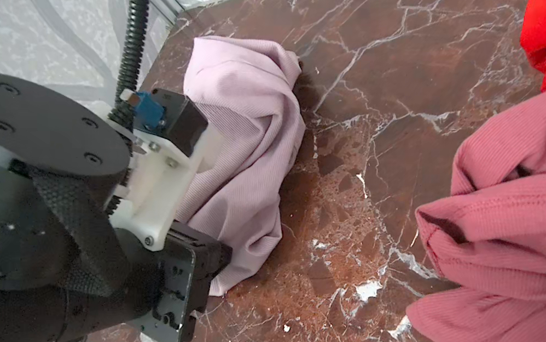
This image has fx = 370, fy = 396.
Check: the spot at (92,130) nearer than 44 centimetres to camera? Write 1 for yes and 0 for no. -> 1
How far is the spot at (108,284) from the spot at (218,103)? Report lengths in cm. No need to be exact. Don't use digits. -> Twenty-one centimetres.
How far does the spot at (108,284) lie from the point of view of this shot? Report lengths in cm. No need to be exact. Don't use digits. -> Nineteen centimetres.
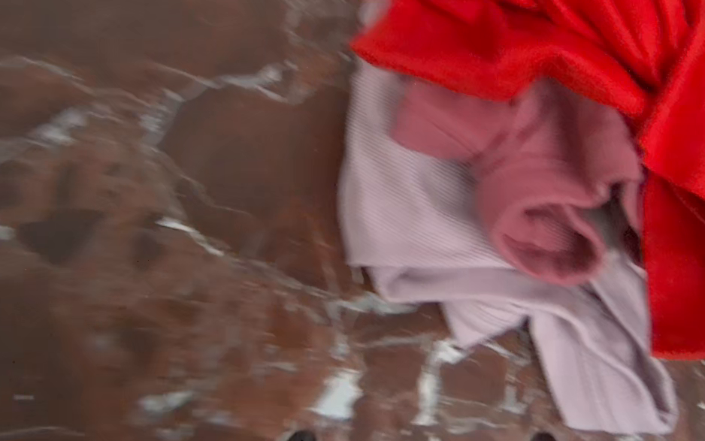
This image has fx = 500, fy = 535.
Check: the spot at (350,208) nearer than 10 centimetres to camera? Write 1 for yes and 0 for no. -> 0
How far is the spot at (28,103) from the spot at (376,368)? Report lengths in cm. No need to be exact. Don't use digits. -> Nineteen centimetres.
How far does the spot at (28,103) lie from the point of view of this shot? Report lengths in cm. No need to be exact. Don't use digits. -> Twenty-five centimetres.
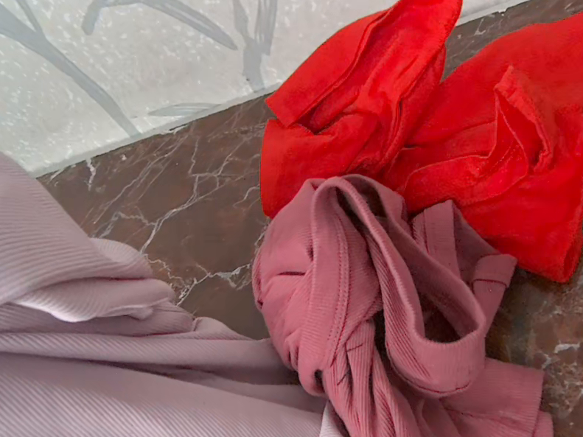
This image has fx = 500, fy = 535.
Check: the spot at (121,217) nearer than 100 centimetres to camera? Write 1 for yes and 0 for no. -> 1
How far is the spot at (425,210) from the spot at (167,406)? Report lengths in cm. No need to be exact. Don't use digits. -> Nineteen centimetres.
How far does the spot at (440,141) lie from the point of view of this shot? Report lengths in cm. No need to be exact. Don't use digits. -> Thirty-seven centimetres.
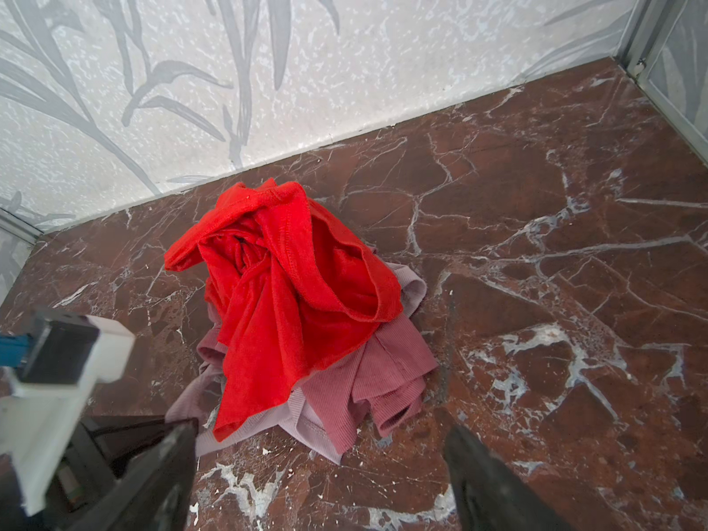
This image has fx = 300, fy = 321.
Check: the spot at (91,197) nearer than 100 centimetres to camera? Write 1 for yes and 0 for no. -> 1
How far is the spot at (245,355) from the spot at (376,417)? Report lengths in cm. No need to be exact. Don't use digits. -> Twelve centimetres.
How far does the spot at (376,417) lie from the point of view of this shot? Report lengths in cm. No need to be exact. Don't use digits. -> Twenty-five centimetres.
